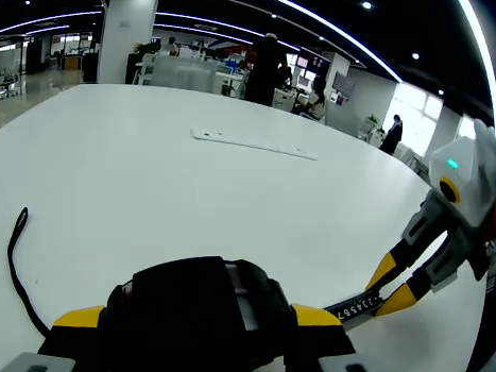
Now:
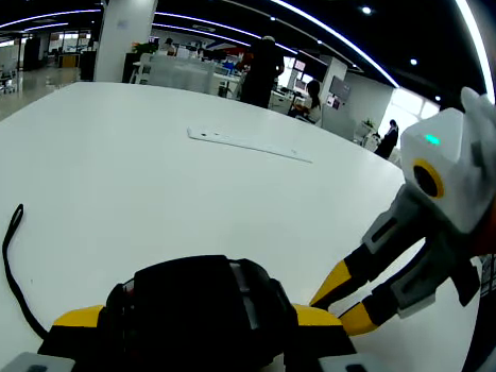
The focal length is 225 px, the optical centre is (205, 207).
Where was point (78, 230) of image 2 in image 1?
[81, 231]
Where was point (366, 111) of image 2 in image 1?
[371, 106]
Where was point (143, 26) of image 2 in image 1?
[145, 26]
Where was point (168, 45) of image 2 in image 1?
[170, 45]
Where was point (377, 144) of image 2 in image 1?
[382, 139]
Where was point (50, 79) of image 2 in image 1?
[53, 81]
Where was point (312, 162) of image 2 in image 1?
[316, 159]
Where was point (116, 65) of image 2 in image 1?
[118, 66]
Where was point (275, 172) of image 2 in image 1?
[278, 170]
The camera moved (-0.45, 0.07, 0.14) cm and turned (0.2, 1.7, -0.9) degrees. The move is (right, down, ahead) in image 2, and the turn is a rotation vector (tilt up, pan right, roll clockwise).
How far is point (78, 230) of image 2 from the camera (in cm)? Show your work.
Same point in image 1: (81, 231)
Lens distortion: too large to triangulate
Depth ~ 17.6 cm
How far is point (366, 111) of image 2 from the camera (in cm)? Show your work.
Same point in image 1: (371, 106)
Lens distortion: too large to triangulate
Depth ~ 467.5 cm
